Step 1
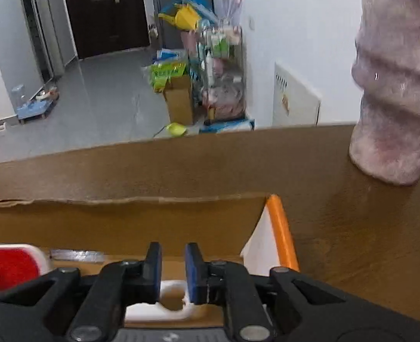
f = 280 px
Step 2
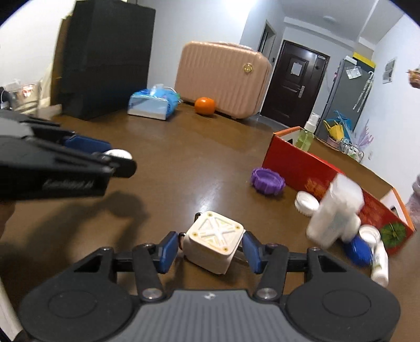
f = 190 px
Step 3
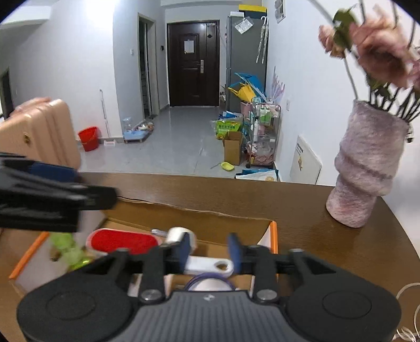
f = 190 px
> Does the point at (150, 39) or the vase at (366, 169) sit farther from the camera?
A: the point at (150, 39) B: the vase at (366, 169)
A
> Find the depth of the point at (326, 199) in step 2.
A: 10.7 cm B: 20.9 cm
B
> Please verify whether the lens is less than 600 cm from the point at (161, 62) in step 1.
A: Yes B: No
A
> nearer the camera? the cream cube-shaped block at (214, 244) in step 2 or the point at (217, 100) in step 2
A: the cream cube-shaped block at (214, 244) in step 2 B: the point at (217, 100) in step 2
A
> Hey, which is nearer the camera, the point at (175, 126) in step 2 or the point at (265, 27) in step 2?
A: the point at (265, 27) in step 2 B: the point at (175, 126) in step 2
B
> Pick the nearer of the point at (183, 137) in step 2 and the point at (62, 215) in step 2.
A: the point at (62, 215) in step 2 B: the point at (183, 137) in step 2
A
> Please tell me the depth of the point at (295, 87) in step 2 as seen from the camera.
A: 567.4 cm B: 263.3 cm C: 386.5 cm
C
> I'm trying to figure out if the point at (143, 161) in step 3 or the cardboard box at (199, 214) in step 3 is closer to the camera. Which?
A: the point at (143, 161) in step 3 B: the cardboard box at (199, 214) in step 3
B
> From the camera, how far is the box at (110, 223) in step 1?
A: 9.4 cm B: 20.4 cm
B
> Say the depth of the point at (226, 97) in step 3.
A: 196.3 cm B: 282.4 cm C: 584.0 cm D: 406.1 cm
B
